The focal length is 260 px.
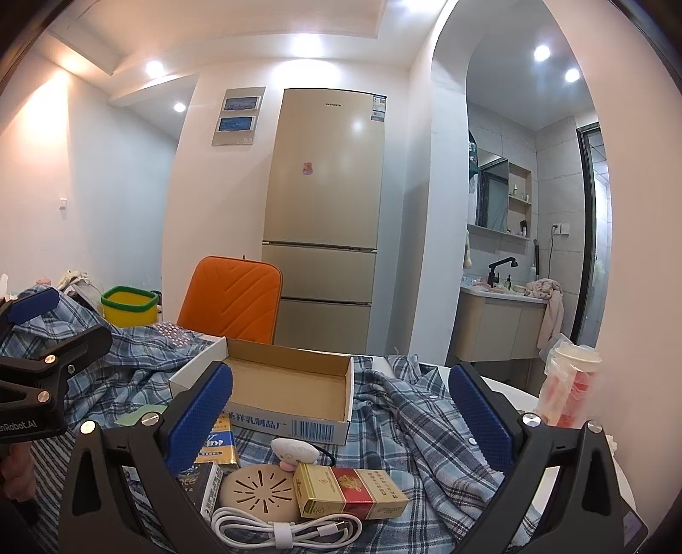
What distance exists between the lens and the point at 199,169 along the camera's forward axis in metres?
1.515

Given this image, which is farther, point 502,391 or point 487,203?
point 487,203

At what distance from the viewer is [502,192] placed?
1.598 metres

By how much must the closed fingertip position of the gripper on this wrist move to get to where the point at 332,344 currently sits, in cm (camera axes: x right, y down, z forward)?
(-3.9, 23.2, 108.0)

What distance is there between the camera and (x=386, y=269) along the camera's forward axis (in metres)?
1.702

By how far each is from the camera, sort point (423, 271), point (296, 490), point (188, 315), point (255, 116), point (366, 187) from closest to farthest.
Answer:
point (296, 490)
point (188, 315)
point (366, 187)
point (423, 271)
point (255, 116)

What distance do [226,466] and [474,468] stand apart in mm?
247

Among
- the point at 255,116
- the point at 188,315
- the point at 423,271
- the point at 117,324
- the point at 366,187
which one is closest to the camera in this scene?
the point at 117,324

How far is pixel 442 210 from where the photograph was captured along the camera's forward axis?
1.220 m

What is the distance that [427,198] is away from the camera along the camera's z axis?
1222 mm

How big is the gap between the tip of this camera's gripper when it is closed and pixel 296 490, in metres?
0.148

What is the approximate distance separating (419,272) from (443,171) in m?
0.548

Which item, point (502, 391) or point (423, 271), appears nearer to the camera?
point (502, 391)

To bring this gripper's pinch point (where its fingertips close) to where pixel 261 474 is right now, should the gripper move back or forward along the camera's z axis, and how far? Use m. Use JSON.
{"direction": "forward", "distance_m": 0.064}

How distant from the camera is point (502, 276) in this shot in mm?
1687

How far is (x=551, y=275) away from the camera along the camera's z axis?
1.503 m

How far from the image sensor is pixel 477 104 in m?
1.521

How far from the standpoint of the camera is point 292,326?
118.8 centimetres

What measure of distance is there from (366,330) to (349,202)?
59.4cm

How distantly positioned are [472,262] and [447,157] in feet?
2.670

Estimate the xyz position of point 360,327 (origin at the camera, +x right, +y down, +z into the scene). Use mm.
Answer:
(93, 185, 1205)

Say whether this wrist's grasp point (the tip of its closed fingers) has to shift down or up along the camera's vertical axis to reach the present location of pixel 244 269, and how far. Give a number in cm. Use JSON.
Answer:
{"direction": "up", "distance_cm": 8.3}

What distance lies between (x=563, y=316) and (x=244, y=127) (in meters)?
2.601

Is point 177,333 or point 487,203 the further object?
point 487,203

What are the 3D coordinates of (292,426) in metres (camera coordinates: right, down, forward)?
(-0.056, 0.161, 0.269)

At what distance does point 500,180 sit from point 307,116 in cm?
145.9

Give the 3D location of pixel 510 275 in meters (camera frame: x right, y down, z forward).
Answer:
(1.299, -0.089, 1.697)
